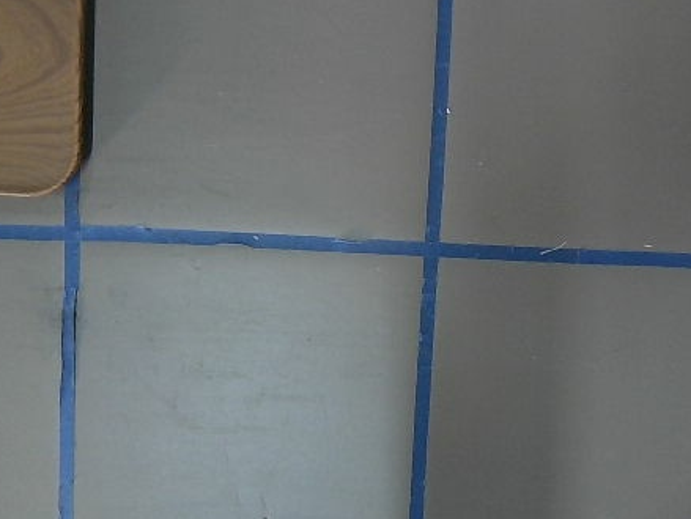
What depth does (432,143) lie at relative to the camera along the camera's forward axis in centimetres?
48.4

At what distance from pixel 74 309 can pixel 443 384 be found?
25.4 centimetres

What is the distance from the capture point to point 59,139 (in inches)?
19.33

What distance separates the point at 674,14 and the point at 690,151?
0.090 meters

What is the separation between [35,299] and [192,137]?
153 millimetres

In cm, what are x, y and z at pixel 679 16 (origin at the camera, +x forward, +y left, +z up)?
(47.3, -22.0, 16.0)

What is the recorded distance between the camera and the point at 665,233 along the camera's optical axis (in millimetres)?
479

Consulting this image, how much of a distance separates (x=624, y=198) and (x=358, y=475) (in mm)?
260

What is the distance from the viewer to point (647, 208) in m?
0.479

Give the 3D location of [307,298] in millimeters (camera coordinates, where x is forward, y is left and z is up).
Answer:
(493, 25, -26)

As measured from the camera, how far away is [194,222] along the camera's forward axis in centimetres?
49.4

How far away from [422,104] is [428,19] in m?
0.055

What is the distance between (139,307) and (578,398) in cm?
30.4

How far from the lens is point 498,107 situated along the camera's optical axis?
481 millimetres

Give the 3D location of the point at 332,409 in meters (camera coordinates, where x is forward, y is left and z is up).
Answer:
(0.495, 0.009, -0.103)

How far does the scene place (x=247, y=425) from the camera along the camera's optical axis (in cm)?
49.8

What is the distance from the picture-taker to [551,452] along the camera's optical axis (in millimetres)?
489

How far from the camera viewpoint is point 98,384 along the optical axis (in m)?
0.502
